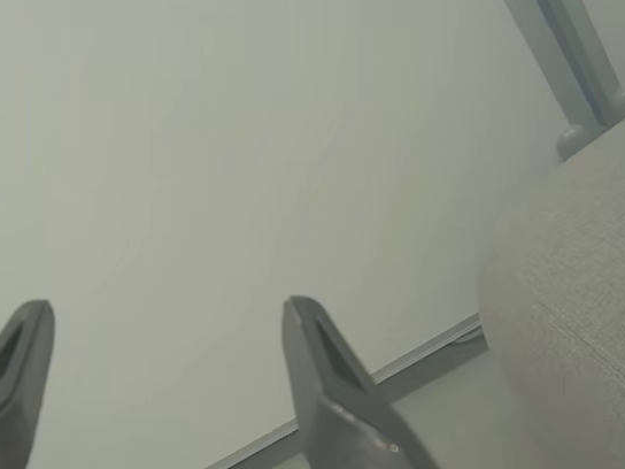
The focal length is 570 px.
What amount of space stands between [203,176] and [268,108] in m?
0.114

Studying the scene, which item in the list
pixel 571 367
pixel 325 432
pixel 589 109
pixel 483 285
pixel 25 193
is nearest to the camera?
pixel 325 432

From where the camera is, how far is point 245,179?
734 millimetres

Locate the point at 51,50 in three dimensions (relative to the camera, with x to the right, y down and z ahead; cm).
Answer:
(-30.4, -22.1, 63.0)

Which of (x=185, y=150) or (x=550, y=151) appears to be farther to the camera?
(x=550, y=151)

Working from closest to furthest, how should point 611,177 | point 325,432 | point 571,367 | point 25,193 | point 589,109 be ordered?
point 325,432
point 571,367
point 611,177
point 25,193
point 589,109

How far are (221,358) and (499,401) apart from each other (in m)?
0.374

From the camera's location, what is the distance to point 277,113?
2.340 ft

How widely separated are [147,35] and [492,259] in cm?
44.1

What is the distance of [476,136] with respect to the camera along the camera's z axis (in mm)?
774

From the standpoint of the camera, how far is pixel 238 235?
758 mm

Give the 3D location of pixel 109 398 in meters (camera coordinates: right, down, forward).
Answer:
(-0.302, 0.250, 0.810)

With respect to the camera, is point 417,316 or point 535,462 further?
point 417,316

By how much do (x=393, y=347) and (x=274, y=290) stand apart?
19.9cm

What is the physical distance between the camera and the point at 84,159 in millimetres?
681

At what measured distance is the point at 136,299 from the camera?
76.1cm

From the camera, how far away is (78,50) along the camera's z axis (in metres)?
0.638

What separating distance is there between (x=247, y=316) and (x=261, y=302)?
1.13 inches

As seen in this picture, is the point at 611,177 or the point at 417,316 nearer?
the point at 611,177

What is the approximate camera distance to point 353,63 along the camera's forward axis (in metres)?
0.713

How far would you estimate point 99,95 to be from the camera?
66.0 centimetres

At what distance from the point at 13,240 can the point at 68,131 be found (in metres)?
0.171

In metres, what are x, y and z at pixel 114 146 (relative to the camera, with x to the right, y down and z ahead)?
(-0.245, -0.112, 0.684)
